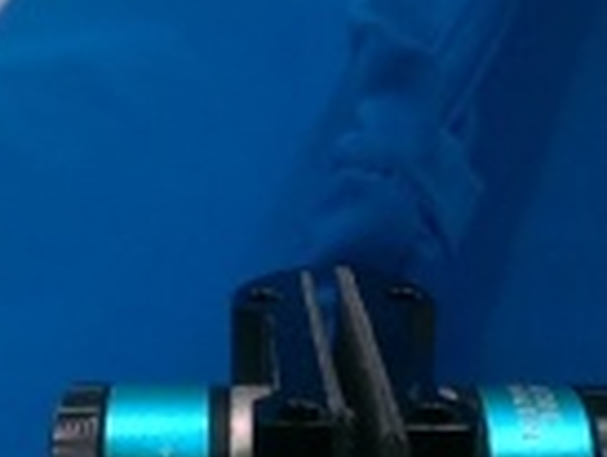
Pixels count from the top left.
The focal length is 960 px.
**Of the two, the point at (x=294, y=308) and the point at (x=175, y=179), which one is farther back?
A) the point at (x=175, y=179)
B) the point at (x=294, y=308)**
A

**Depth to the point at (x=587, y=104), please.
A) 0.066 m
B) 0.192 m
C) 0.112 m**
B

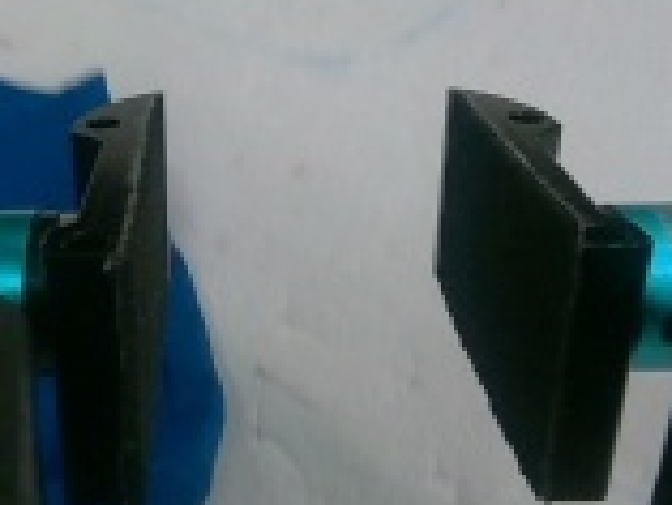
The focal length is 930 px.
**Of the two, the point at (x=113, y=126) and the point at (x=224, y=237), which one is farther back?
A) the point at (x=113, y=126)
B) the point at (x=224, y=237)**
B

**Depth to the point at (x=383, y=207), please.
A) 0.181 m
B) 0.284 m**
A

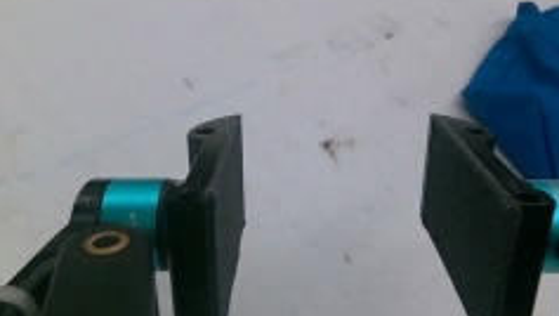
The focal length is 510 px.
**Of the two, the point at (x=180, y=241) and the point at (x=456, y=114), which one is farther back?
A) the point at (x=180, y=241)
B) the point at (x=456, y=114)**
B

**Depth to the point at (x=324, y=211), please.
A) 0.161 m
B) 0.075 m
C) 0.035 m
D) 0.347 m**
A

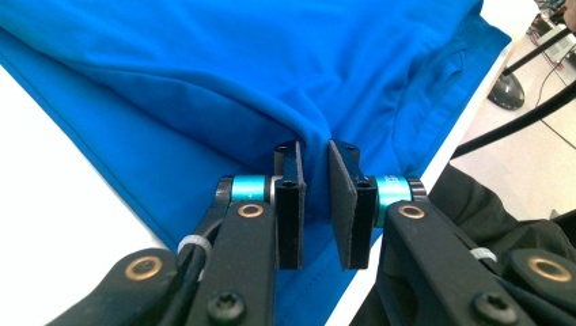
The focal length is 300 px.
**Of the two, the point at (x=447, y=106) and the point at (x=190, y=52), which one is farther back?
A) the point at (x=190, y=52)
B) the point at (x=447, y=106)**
B

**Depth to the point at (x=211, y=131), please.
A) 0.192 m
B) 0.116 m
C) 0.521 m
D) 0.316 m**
B

